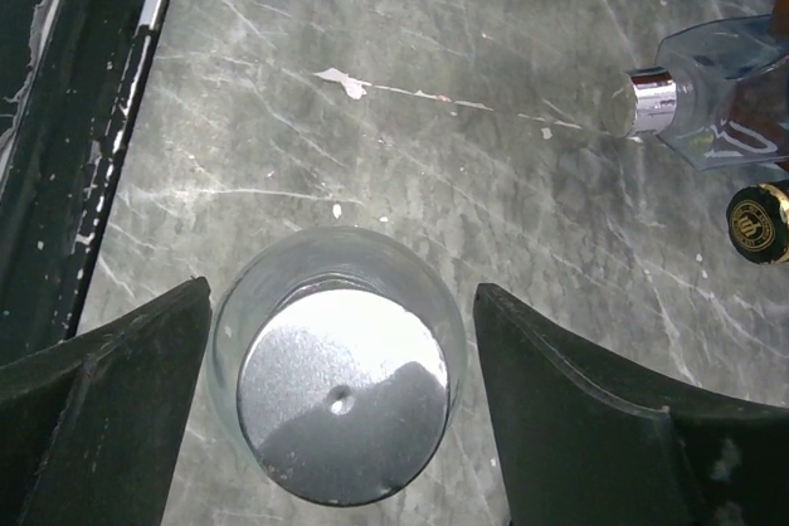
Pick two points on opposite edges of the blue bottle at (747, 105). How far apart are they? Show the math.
Real size ≈ 7.3 cm
Opposite edges: (738, 19), (754, 161)
Apparent size = √((754 − 738)² + (161 − 19)²) = 143 px
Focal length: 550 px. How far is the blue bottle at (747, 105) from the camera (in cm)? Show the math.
Depth = focal length × real size / apparent size = 550 × 7.3 / 143 = 28.1 cm
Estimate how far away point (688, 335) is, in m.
0.33
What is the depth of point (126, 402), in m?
0.10
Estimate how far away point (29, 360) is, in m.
0.09
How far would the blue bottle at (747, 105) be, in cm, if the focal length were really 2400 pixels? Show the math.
Depth = focal length × real size / apparent size = 2400 × 7.3 / 143 = 122.5 cm
